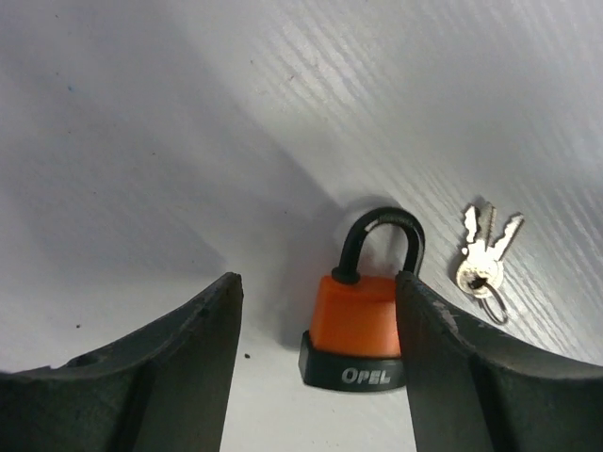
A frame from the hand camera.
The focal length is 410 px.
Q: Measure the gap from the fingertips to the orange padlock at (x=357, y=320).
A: ~21 millimetres
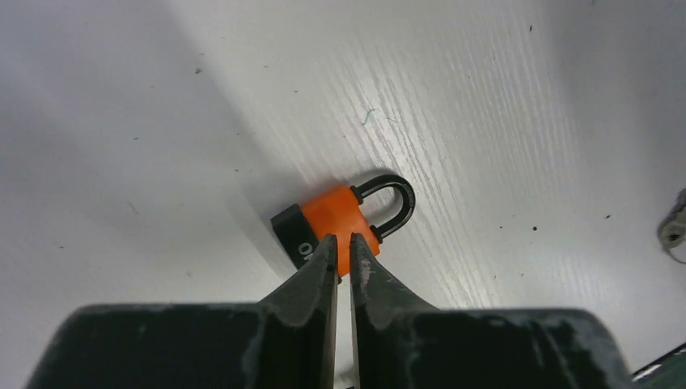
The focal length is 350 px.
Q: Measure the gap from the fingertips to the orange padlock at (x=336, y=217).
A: ~21 millimetres
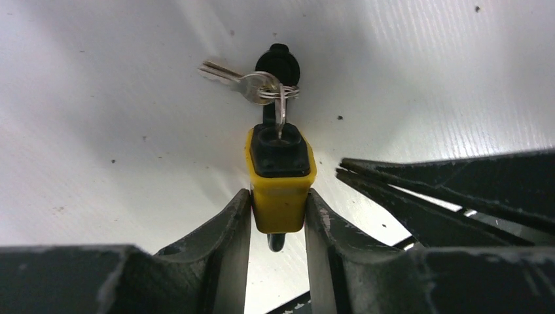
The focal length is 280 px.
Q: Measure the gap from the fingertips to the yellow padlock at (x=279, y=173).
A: ~30 millimetres
